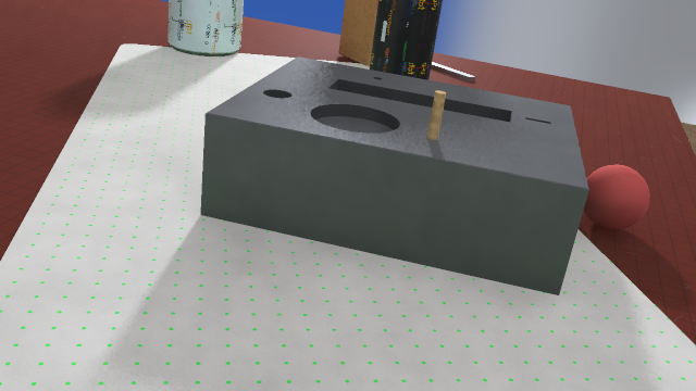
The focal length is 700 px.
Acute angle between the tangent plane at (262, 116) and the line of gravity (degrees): 90
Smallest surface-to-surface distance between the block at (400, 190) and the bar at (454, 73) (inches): 11.0
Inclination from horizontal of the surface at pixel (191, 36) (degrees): 90
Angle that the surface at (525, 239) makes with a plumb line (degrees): 0
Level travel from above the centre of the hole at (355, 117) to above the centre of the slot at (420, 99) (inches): 2.7
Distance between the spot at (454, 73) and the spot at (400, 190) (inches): 17.7
